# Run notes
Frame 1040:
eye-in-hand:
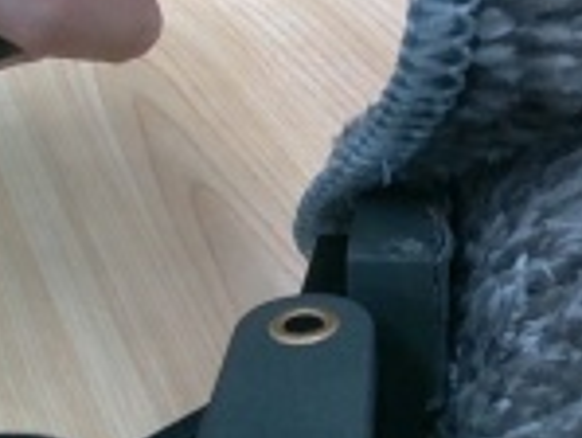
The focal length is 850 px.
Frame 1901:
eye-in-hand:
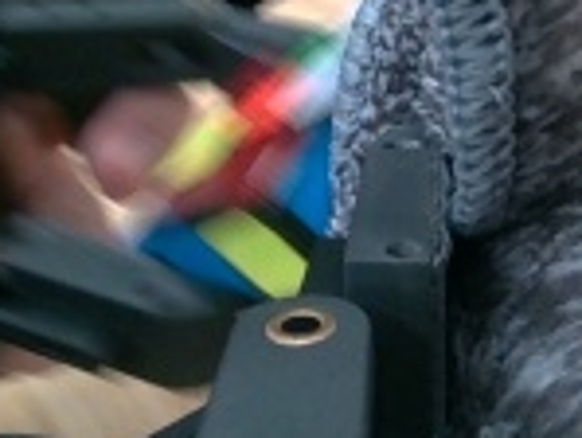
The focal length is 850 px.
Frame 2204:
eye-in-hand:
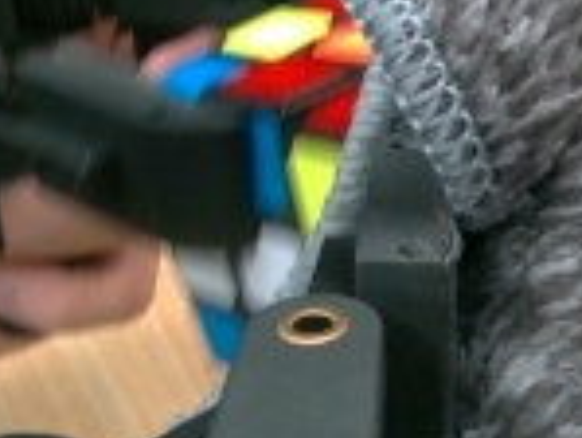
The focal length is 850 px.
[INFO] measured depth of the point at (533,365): 3.2 inches
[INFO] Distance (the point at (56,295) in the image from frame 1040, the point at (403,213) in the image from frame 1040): 6.7 inches
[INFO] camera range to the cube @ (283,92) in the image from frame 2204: 4.9 inches
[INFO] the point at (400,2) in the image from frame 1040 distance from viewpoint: 12.7 inches
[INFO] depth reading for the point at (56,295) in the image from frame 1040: 9.3 inches
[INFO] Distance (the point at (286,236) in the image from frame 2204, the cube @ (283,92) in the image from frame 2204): 0.8 inches
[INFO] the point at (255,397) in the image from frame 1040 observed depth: 2.5 inches
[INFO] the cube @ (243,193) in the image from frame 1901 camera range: 5.9 inches
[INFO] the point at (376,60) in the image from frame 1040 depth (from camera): 11.6 inches
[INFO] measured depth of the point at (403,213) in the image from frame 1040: 3.2 inches
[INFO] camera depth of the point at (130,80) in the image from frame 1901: 7.8 inches
